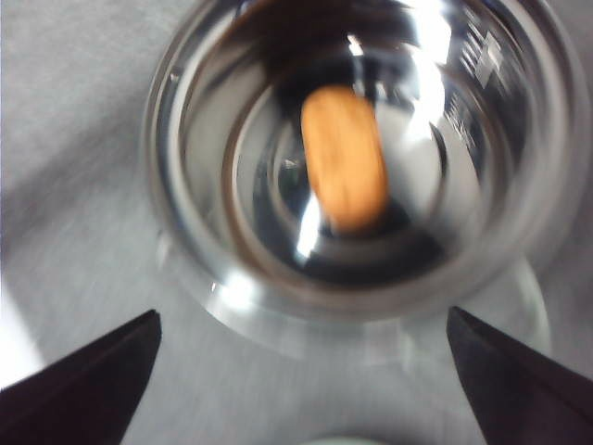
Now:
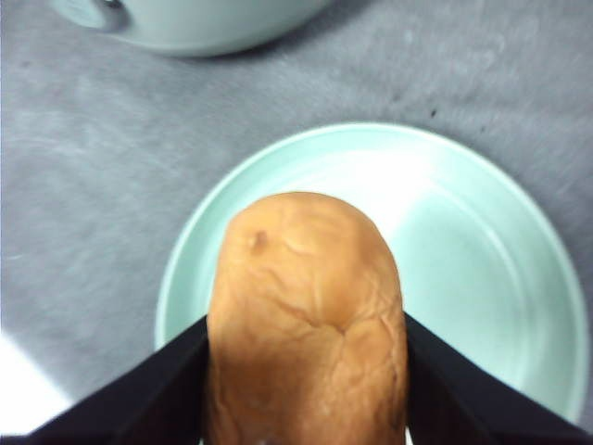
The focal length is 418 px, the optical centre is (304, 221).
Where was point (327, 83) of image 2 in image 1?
[395, 383]
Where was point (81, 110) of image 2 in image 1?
[194, 306]
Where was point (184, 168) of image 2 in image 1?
[261, 400]
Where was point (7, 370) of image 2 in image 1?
out of view
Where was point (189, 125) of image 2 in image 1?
[275, 364]
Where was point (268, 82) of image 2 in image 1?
[348, 356]
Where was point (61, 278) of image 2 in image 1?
out of view
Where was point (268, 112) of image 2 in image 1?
[340, 384]
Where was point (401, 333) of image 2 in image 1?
on the gripper
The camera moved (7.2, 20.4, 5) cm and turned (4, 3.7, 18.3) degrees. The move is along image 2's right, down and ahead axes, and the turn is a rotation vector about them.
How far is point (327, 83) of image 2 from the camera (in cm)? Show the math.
Same point in image 1: (395, 383)
Lens distortion: small
Without the rotation = (395, 383) rotated by (-4, -3.7, -18.3) degrees = (421, 381)
Parallax in y = 381 - 83 = 298 px
Pixels from centre = 381 - 221 = 160 px
Depth = (focal length * move down - pixels from centre * move ahead) / parallax = (418 * 20.4 - 160 * 5) / 298 = (8527.2 - 800) / 298 = 7727.2 / 298 = 25.9 cm
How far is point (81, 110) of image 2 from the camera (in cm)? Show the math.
Same point in image 1: (194, 306)
Lens distortion: small
Without the rotation = (194, 306) rotated by (-4, -3.7, -18.3) degrees = (201, 374)
Parallax in y = 374 - 110 = 264 px
Pixels from centre = 374 - 221 = 153 px
Depth = (focal length * move down - pixels from centre * move ahead) / parallax = (418 * 20.4 - 153 * 5) / 264 = (8527.2 - 765) / 264 = 7762.2 / 264 = 29.4 cm
